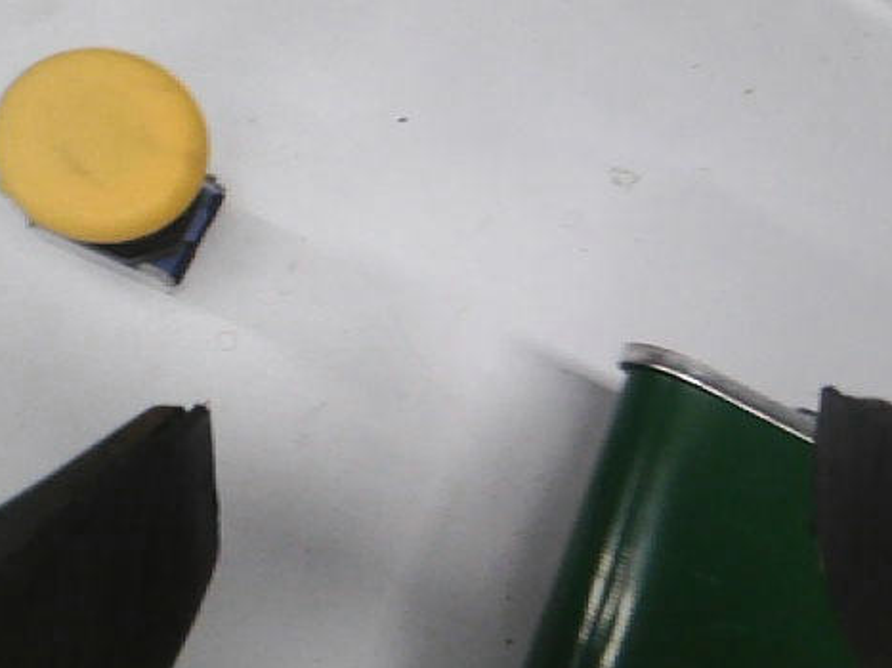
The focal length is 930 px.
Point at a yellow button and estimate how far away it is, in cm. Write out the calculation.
Pixel: (98, 136)
Edges: (100, 50), (100, 241)
Apparent span = 241 - 50 = 191 px
True span ≈ 3.7 cm
Depth = focal length × true span / apparent span = 930 × 3.7 / 191 = 18.0 cm
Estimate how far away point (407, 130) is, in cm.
27.5
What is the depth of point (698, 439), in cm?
20.5
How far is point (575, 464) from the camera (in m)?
0.267
